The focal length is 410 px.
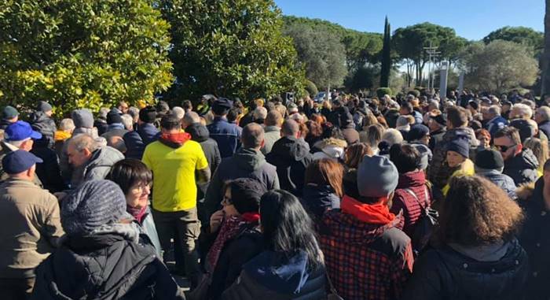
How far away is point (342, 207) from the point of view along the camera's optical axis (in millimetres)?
2533

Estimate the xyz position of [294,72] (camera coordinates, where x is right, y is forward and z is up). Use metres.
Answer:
(0.66, 13.91, 2.66)

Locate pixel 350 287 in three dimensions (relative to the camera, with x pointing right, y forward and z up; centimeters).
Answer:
(46, 249, -84)

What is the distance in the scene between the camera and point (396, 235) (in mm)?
2363

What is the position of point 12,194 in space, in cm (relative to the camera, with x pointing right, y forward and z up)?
(-185, 287, -32)

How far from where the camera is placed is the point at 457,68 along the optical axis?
50.3 metres

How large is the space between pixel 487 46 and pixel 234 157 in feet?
146

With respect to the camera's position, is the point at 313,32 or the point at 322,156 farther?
the point at 313,32

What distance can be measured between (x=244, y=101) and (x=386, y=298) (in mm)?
10823

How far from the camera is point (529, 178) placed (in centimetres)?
427

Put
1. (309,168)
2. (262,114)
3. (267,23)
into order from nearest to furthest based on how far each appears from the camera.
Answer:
(309,168) → (262,114) → (267,23)

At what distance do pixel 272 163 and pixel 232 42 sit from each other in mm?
7914

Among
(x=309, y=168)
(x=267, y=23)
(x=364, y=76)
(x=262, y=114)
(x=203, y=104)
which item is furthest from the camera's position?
(x=364, y=76)

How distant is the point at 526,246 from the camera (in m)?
2.81

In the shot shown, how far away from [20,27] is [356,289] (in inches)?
318

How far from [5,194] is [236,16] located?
34.7ft

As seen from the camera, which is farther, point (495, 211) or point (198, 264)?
point (198, 264)

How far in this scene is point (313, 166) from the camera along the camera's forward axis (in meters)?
3.56

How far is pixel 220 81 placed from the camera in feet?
41.1

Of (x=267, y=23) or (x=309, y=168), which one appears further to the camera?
(x=267, y=23)

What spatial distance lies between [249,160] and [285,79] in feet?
31.0

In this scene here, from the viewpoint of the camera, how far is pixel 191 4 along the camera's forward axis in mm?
11953

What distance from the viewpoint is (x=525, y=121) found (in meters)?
5.99
